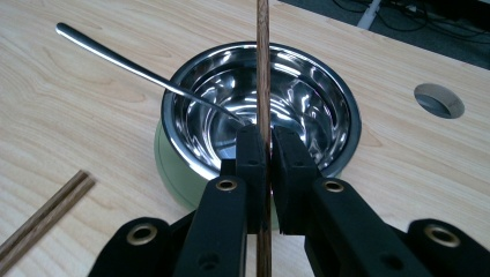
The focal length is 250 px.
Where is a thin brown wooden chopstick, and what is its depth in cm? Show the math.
Position in the image: (64, 200)
Edges: (34, 214), (48, 229)
Apparent size = sqrt((48 - 34)^2 + (229 - 214)^2) = 21 px
Real size ≈ 1.5 cm
Distance from the camera = focal length * real size / apparent size = 250 * 1.5 / 21 = 17.9 cm
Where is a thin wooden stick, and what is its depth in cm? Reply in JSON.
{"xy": [264, 253], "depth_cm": 8.4}
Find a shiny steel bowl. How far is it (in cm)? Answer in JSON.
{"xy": [313, 106], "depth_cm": 20.7}
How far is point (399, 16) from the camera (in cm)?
154.0
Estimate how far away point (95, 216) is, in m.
0.177
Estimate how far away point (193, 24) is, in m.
0.311
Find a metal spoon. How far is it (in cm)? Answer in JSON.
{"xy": [65, 30], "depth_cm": 14.4}
